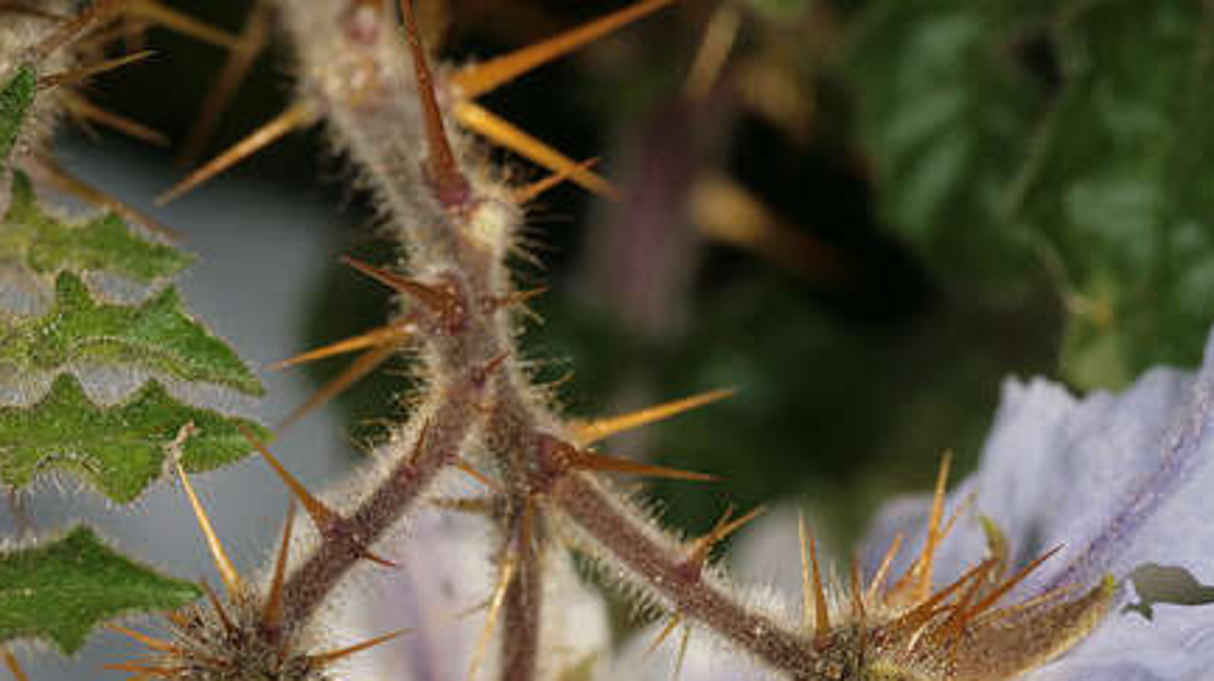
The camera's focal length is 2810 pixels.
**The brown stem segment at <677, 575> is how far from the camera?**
Looks like 4.1 inches.

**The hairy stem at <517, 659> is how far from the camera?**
Looks like 4.4 inches.

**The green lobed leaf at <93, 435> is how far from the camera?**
Looks like 3.9 inches.

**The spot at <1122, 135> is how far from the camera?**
Looks like 5.5 inches.

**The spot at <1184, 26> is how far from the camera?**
Looks like 5.6 inches.

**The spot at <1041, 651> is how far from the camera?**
Looks like 4.2 inches.

